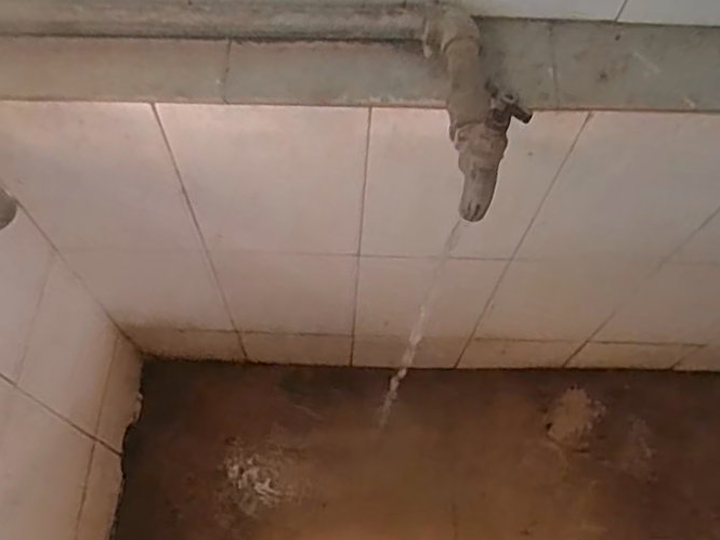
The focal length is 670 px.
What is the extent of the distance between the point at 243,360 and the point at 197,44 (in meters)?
0.720

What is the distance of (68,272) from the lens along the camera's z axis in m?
0.863

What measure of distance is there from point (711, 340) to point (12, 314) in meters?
1.045

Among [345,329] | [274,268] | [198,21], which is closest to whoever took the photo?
[198,21]

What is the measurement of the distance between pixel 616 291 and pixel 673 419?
14.55 inches

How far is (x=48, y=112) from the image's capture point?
1.971 ft

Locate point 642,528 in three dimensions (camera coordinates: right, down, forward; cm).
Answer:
(46.5, 42.5, 113.1)

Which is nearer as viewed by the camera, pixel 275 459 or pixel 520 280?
pixel 520 280

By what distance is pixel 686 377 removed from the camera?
3.931ft

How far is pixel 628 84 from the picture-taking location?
604 millimetres

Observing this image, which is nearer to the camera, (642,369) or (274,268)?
(274,268)

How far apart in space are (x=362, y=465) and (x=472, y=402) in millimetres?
232

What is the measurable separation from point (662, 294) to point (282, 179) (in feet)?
1.929

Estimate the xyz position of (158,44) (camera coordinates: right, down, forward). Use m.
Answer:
(-0.186, -0.208, 0.601)

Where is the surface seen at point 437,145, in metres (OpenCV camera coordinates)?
(0.074, -0.119, 0.637)

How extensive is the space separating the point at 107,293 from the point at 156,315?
10.1cm

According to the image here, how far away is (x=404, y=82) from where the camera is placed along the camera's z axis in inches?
23.62

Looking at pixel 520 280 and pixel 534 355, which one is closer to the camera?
pixel 520 280

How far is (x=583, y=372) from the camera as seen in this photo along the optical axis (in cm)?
123.4

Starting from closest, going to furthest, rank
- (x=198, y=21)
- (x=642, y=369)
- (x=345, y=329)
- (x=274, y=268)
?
1. (x=198, y=21)
2. (x=274, y=268)
3. (x=345, y=329)
4. (x=642, y=369)

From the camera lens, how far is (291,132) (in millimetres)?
629

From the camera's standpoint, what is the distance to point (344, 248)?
2.791ft

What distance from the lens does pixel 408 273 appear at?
89.4cm
